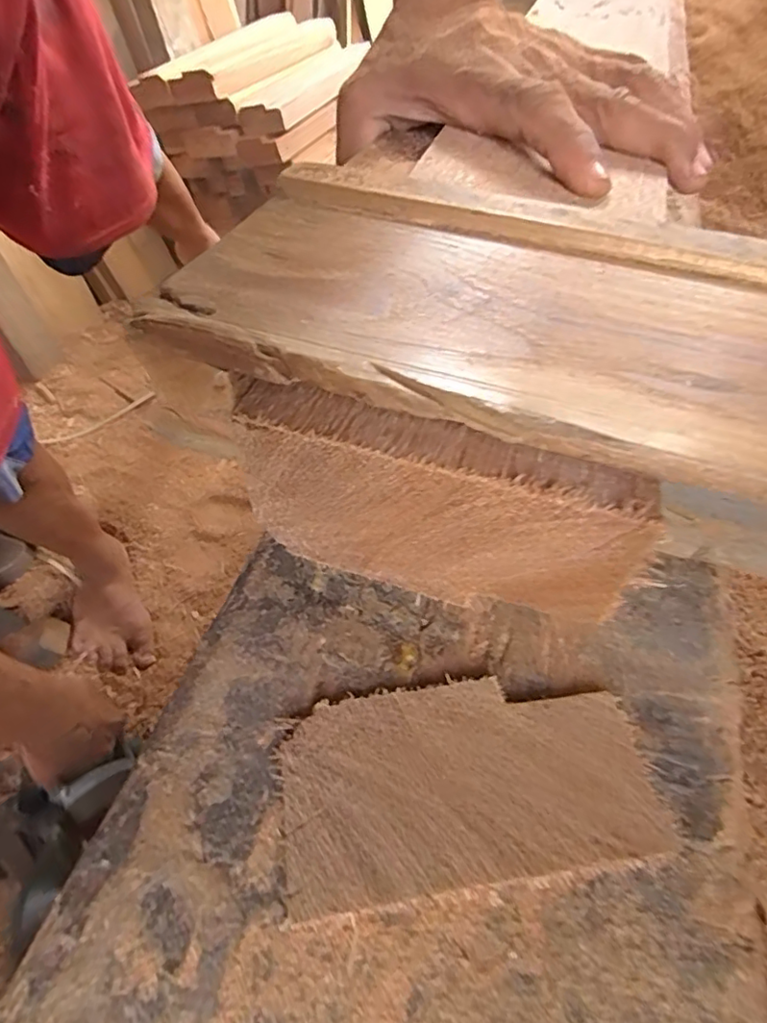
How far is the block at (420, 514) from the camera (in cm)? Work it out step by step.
Opposite edges: (236, 430), (656, 547)
Actual span ≈ 11.9 cm
Span in the image = √((656 - 236)² + (547 - 430)²) = 436 px
Focal length ≈ 560 px
Depth = focal length × actual span / span in the image = 560 × 11.9 / 436 = 15.3 cm
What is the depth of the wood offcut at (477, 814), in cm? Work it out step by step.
Opposite edges: (281, 825), (642, 758)
Actual span ≈ 10.7 cm
Span in the image = √((642 - 281)² + (825 - 758)²) = 367 px
Depth = focal length × actual span / span in the image = 560 × 10.7 / 367 = 16.3 cm
